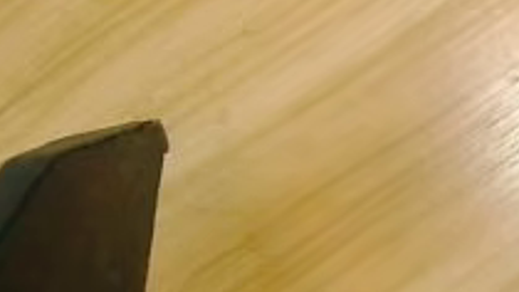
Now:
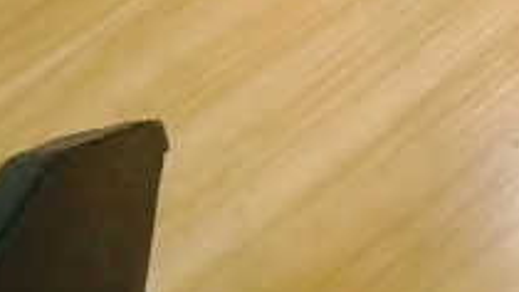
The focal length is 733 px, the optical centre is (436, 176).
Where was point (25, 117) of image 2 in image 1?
out of view
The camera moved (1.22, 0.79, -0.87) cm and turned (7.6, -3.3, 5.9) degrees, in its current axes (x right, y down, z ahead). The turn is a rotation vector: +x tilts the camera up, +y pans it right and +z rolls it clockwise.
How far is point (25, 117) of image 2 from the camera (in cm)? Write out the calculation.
In image 1: out of view, so can't triangulate
Depth ≈ 25.0 cm
